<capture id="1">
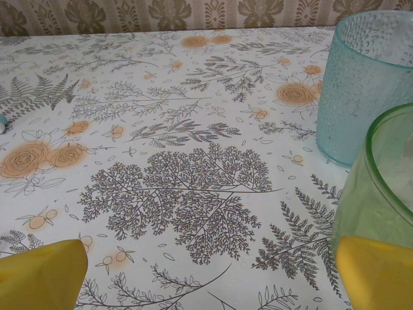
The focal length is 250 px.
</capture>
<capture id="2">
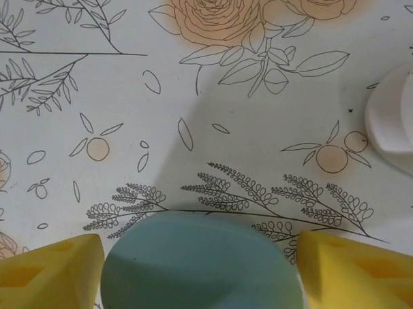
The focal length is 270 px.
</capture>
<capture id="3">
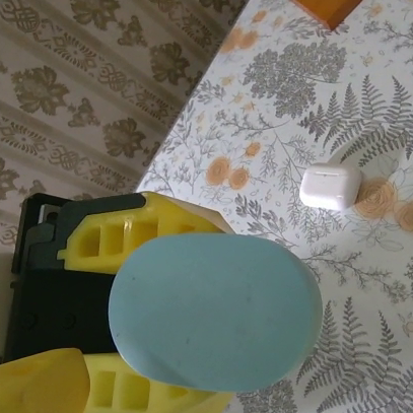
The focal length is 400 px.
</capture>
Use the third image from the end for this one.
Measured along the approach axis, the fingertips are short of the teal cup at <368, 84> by 8 cm.
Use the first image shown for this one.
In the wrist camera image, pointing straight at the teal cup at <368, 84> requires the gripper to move up.
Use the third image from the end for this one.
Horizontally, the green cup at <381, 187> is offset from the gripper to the right.
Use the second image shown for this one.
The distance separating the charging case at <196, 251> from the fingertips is 2 cm.
